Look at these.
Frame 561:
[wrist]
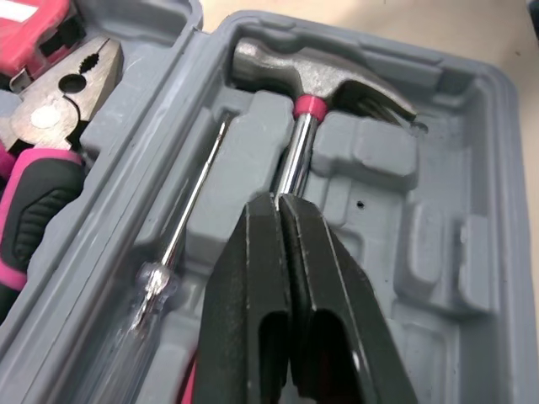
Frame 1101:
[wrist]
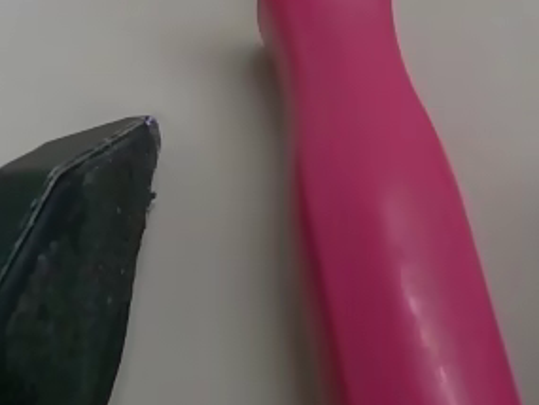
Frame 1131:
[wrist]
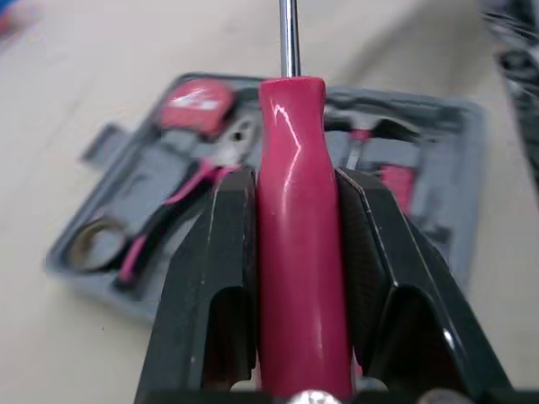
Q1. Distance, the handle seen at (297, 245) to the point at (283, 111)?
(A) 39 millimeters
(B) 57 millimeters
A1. A

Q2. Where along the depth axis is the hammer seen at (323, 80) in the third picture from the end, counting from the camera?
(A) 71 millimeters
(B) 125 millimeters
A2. B

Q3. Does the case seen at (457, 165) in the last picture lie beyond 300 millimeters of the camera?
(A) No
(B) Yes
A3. A

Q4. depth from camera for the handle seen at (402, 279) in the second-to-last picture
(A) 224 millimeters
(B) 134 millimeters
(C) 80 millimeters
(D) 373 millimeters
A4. C

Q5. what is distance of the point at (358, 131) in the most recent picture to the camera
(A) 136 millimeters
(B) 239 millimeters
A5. B

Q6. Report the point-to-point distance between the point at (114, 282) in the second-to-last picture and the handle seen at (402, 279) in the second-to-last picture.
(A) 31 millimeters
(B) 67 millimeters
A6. A

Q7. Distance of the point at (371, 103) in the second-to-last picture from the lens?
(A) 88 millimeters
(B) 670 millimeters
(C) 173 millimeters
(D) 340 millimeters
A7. A

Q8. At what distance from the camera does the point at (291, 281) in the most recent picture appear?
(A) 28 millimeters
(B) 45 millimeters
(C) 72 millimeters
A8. C

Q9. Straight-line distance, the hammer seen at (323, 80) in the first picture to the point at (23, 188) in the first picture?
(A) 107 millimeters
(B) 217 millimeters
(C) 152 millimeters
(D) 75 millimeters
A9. A

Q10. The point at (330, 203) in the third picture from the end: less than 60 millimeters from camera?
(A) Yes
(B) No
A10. B

